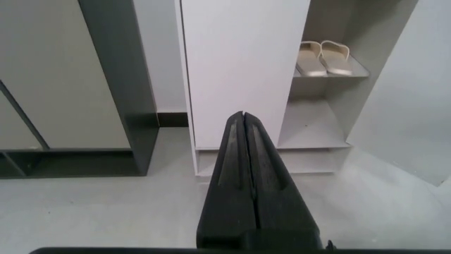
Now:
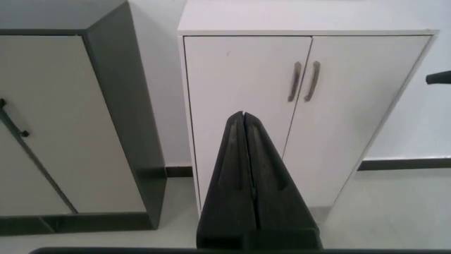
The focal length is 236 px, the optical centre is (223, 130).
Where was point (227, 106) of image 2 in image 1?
out of view
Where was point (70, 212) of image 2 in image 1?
[41, 147]
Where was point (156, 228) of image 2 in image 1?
[145, 175]
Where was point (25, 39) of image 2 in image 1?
out of view
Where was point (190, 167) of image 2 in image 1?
[186, 113]
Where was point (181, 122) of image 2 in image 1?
[174, 49]
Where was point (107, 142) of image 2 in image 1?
[73, 23]
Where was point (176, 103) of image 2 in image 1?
[168, 20]
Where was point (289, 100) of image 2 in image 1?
out of view
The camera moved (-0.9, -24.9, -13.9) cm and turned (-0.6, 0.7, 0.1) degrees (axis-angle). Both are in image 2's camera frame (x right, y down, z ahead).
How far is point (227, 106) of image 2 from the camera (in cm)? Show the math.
In image 1: out of view, so can't triangulate
Estimated depth ≈ 54.1 cm
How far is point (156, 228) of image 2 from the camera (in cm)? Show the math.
In image 1: (145, 175)
Lens distortion: small
Corrected for the turn = (145, 175) rotated by (0.6, -0.7, -0.1) degrees = (142, 173)
Disparity in y = 173 − 228 = -55 px
Pixels from centre = 173 − 130 = 43 px
Depth = (focal length × move down − pixels from centre × move ahead) ÷ disparity = (236 × (-24.9) − 43 × (-13.9)) ÷ (-55) = (-5876.4 − (-597.7)) ÷ (-55) = -5278.7 ÷ (-55) = 96.0 cm
